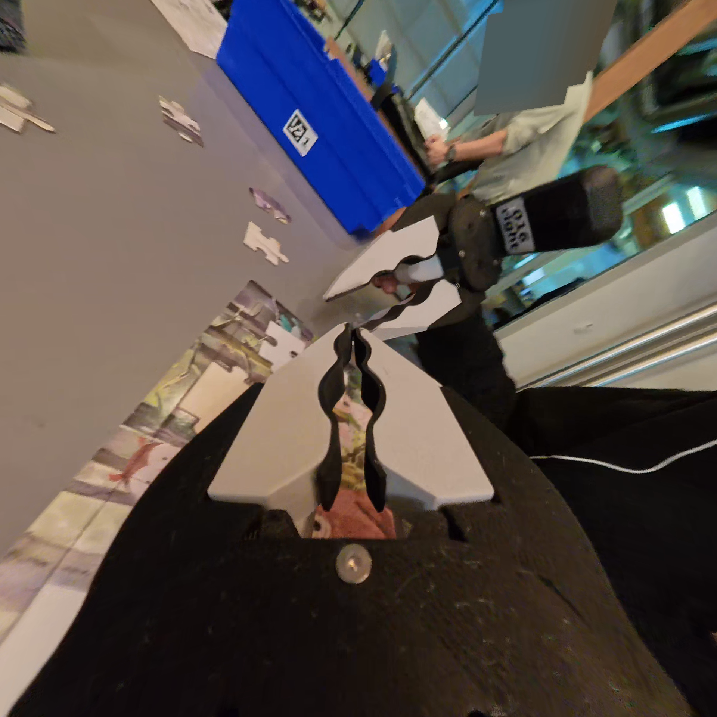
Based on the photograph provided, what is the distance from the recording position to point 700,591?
0.202 m

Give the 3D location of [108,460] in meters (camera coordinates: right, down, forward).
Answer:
(-0.094, 0.038, 0.113)

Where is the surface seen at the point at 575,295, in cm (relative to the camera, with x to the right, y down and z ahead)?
(196.3, -56.6, 272.4)

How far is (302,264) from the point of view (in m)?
0.292

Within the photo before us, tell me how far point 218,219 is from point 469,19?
7428mm

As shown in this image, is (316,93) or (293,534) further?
(316,93)

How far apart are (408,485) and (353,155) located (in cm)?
41.7

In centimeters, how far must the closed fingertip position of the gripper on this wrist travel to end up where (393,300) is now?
29.2

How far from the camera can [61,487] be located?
0.332ft

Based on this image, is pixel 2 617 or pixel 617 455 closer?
pixel 2 617

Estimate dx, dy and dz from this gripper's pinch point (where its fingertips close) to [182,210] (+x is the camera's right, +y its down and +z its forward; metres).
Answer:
(-0.121, -0.087, 0.054)

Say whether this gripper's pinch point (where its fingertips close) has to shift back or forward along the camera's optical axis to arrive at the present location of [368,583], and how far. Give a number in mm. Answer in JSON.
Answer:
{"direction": "back", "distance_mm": 104}

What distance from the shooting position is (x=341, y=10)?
4277 mm

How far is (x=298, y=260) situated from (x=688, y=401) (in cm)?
41.3

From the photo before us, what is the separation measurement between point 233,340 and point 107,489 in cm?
9.6

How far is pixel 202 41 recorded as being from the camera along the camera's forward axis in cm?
37.6

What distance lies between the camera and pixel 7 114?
5.83 inches

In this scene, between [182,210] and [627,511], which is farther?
[627,511]

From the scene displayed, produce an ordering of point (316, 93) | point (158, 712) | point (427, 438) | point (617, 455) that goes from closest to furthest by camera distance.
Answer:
point (158, 712)
point (427, 438)
point (617, 455)
point (316, 93)

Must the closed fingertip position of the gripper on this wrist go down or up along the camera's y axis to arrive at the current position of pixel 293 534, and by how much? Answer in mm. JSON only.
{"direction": "down", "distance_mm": 48}

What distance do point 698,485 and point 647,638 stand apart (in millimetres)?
125

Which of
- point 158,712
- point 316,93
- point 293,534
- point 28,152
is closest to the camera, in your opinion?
point 158,712

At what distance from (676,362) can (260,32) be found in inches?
131.07

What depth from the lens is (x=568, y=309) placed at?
108.41 inches

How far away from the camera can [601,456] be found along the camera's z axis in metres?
0.293

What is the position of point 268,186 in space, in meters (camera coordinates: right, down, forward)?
(-0.096, -0.183, 0.319)

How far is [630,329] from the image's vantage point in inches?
107.18
